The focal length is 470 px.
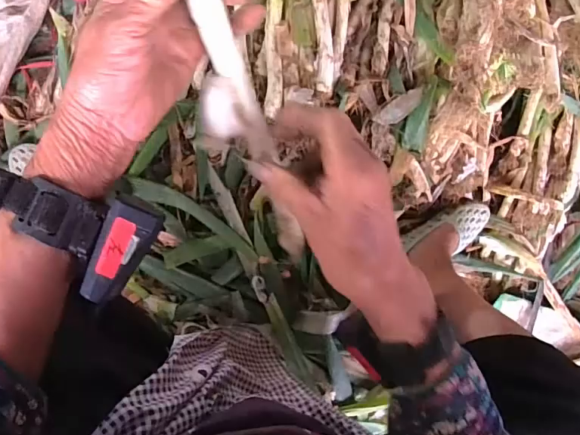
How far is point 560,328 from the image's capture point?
2.818ft

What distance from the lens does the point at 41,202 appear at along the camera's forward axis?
0.788 feet

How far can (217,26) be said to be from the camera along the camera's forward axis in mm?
286

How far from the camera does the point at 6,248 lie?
0.778 feet

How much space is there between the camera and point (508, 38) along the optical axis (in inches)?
22.68

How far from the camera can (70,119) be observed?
246mm

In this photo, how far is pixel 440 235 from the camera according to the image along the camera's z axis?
760 millimetres

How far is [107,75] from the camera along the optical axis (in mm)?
240

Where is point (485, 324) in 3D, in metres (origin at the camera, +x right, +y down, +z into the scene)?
(0.276, 0.135, 0.591)

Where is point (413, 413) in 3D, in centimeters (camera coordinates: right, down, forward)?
(9.3, 13.5, 30.5)

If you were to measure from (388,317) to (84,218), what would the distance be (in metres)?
0.203

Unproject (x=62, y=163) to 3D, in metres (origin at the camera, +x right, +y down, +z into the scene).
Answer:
(-0.131, -0.035, 0.247)

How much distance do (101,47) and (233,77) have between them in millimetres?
100

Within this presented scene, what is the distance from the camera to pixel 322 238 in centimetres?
30.0
